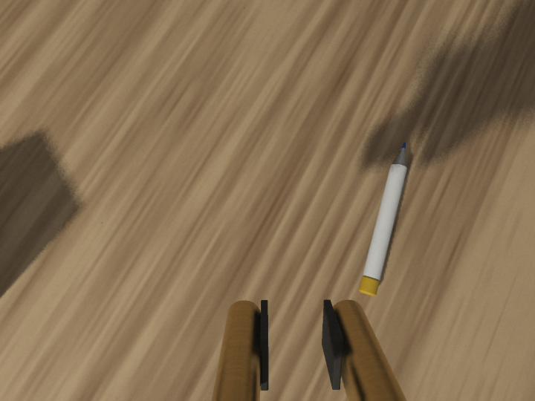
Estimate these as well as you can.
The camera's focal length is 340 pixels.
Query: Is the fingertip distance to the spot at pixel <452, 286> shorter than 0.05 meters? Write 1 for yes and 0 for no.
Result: 0
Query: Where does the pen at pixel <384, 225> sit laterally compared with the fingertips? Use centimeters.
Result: right 5.7 centimeters
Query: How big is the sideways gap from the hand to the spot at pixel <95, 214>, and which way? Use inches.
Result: left 4.1 inches
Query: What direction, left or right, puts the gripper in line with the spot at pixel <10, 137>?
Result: left
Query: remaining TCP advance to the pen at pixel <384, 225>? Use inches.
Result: around 3.1 inches
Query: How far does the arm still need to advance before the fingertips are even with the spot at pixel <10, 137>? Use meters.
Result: around 0.095 meters
